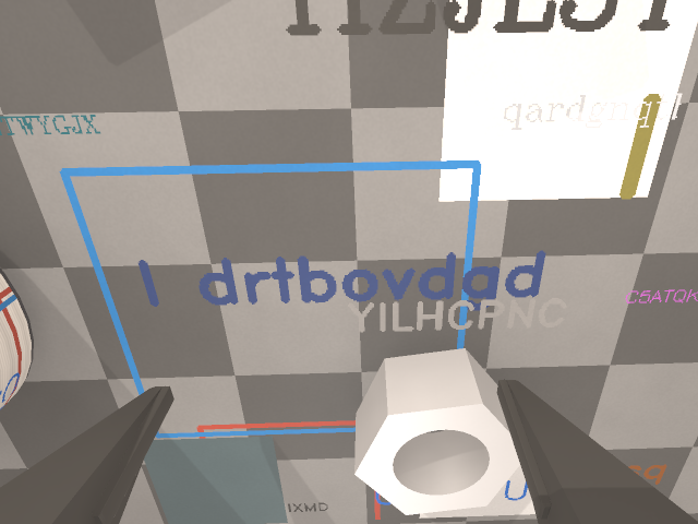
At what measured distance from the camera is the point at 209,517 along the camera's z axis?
0.508 feet

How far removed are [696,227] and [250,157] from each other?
10.5 cm

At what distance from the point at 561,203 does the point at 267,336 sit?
0.080m

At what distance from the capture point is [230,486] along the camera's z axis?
14.7 cm

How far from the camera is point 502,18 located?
0.082 metres

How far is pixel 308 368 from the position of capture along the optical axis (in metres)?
0.123

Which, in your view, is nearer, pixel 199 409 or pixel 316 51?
pixel 316 51

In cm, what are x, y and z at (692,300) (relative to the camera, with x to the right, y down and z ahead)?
(9.0, 1.0, 10.9)

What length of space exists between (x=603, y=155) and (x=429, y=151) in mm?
38

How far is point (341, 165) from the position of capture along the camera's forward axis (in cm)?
9.6

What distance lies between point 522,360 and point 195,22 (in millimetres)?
112

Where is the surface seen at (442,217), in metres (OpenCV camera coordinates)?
(0.022, -0.010, 0.101)

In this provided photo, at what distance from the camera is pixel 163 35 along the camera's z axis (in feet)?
0.281

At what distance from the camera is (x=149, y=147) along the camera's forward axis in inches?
3.77

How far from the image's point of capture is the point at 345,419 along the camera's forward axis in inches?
5.18

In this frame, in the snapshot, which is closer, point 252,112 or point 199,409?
point 252,112

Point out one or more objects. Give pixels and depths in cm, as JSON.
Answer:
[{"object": "nut", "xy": [440, 455], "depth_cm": 12.6}]
